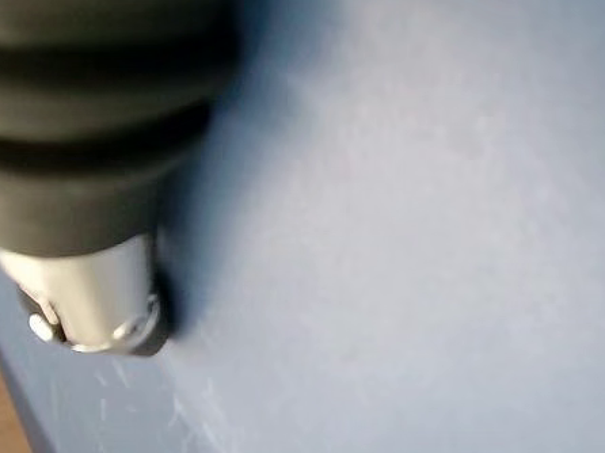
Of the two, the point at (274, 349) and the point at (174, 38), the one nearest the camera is the point at (174, 38).
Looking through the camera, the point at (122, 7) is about 0.058 meters away.
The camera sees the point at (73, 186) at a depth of 0.069 meters.
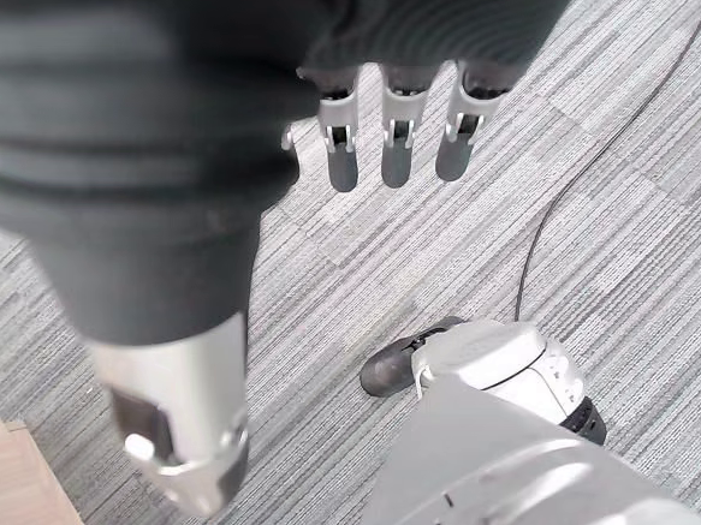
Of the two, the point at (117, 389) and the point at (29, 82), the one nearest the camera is the point at (29, 82).
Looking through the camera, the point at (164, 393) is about 0.071 meters away.
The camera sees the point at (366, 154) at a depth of 0.604 meters.
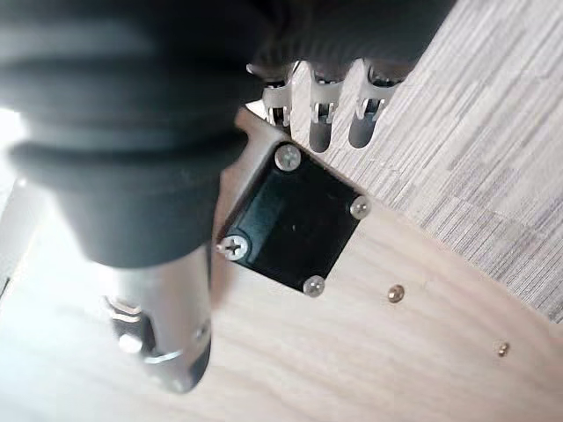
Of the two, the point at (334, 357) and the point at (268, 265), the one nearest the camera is the point at (268, 265).
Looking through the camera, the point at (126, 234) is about 0.064 meters away.
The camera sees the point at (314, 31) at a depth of 0.067 meters.
